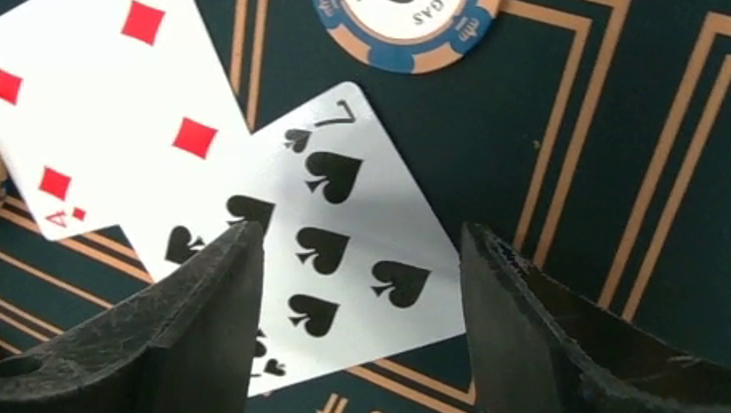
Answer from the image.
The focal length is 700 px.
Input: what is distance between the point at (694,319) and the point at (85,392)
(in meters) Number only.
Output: 0.118
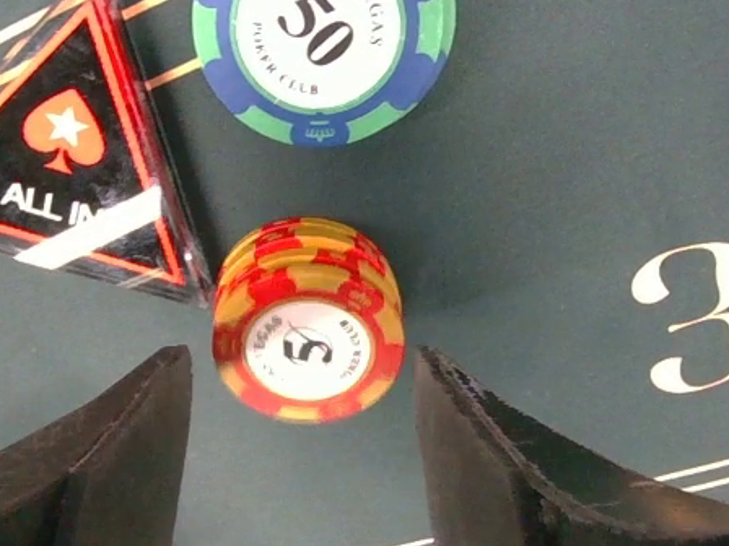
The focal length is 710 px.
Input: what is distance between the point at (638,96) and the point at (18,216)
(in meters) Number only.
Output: 0.124
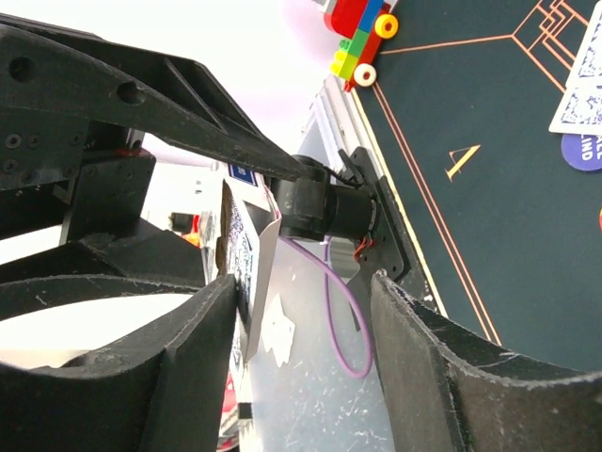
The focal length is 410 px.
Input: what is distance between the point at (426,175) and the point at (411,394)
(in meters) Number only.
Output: 0.378
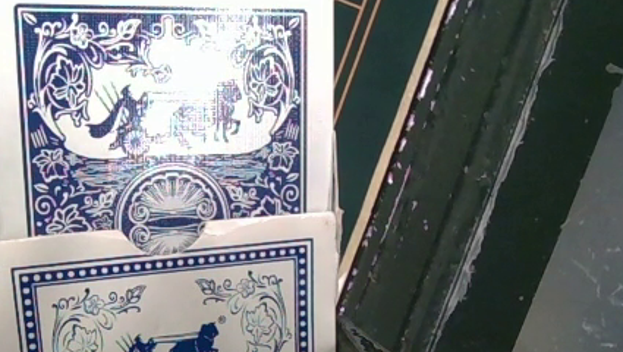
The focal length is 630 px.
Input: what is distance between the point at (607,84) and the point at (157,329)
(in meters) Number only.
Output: 0.365
